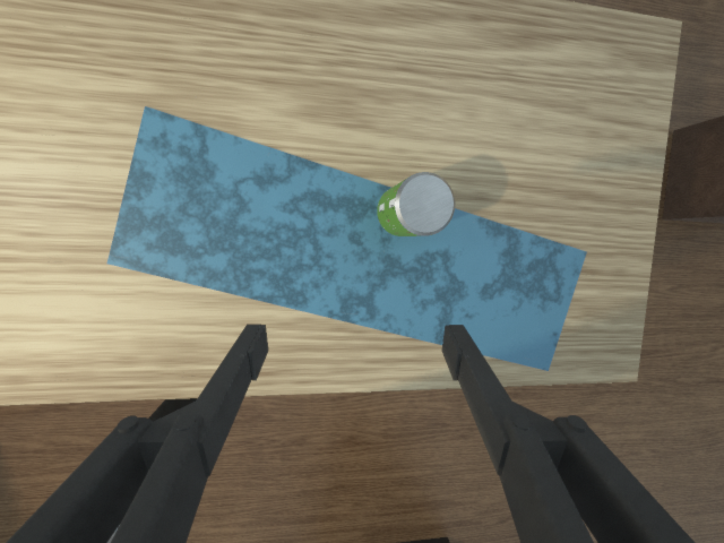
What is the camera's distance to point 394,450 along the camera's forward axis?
4.868 ft

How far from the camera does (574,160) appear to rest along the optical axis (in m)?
0.52

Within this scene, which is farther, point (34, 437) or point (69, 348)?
point (34, 437)

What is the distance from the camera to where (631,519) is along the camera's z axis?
0.221 ft

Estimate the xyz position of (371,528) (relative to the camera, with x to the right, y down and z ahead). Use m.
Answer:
(0.045, 1.197, 1.506)

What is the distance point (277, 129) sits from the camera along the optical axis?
448 mm

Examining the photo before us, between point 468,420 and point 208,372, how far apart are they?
1.40 metres

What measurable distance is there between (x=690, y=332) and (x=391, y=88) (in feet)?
7.03

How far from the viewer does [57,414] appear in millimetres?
1243

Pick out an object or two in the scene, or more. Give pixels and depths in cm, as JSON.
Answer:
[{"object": "can", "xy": [416, 206], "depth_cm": 37.5}]

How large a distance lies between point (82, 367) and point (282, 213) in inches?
13.44

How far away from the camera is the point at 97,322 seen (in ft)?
1.43

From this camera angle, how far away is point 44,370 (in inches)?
17.01

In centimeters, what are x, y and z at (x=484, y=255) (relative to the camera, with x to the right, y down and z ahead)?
(19.5, -2.6, 51.3)

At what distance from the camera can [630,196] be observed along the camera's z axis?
1.796 ft

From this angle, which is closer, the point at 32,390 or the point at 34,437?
the point at 32,390

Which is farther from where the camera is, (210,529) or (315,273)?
(210,529)

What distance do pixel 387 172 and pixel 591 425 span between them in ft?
6.13
